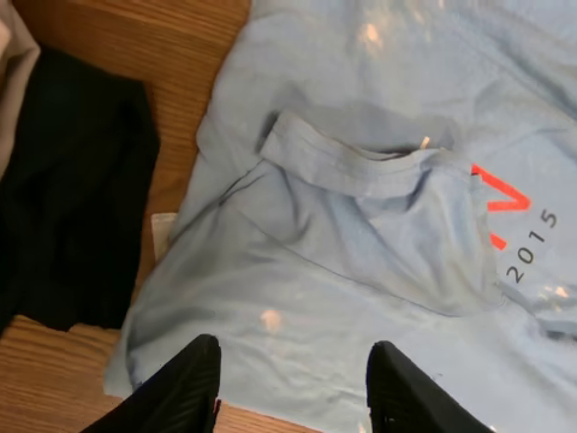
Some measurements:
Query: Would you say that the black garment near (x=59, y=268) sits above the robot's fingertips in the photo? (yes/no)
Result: Yes.
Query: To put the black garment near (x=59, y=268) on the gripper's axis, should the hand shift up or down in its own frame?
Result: The gripper should go down.
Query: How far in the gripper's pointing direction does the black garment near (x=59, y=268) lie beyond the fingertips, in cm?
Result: Roughly 13.3 centimetres ahead of the tips.
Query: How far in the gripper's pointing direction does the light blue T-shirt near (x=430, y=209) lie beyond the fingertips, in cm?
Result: Roughly 18.4 centimetres ahead of the tips.
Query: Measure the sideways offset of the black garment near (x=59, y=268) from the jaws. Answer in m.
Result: 0.148 metres left, more or less.
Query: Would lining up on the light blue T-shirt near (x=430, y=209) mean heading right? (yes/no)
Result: Yes
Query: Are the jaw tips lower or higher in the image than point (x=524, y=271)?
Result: In the image, the jaw tips appear lower than point (x=524, y=271).
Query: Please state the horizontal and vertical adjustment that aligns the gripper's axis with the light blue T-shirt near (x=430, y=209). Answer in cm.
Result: It's 9.7 centimetres right and 4.6 centimetres down.
